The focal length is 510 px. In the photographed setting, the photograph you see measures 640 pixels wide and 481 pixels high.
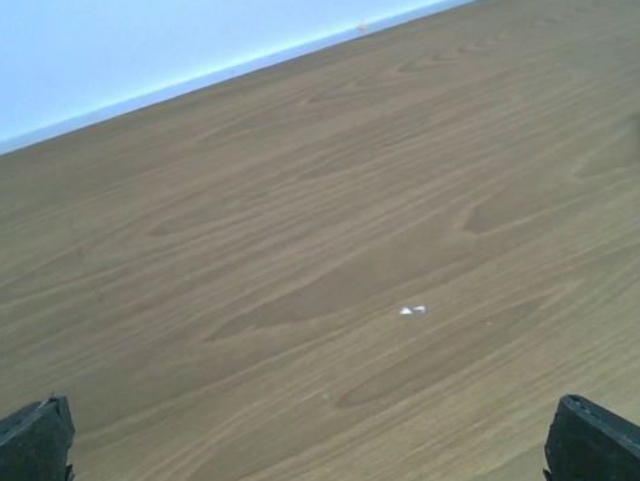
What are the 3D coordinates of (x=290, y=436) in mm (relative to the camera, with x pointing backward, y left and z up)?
(-278, 16, -108)

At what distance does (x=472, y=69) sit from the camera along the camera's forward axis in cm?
47.0

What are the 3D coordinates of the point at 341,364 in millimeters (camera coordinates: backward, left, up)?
(-304, -13, -74)

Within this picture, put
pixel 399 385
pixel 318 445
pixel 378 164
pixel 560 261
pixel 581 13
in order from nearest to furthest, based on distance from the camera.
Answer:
pixel 318 445
pixel 399 385
pixel 560 261
pixel 378 164
pixel 581 13

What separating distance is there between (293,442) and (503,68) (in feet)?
1.247

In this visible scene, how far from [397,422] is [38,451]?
233 mm

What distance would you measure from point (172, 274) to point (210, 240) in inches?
1.38

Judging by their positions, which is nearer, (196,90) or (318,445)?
(318,445)

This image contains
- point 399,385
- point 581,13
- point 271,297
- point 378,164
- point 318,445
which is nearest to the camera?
point 318,445

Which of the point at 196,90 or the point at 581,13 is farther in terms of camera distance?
the point at 581,13

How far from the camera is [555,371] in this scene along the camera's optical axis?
0.309 metres

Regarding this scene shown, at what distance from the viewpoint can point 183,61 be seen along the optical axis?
1.441ft

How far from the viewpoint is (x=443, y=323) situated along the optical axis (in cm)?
32.3

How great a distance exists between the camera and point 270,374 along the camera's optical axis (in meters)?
0.298

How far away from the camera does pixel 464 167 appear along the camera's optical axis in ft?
1.311

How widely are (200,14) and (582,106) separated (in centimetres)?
33.5

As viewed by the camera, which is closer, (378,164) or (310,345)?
(310,345)

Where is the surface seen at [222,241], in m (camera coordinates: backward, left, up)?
(-0.349, 0.067, -0.001)

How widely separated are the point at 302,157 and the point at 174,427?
0.712 ft

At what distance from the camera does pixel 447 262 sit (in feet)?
1.145

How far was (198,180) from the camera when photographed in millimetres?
379

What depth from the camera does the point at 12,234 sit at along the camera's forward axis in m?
0.344

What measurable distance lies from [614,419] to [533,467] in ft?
0.746
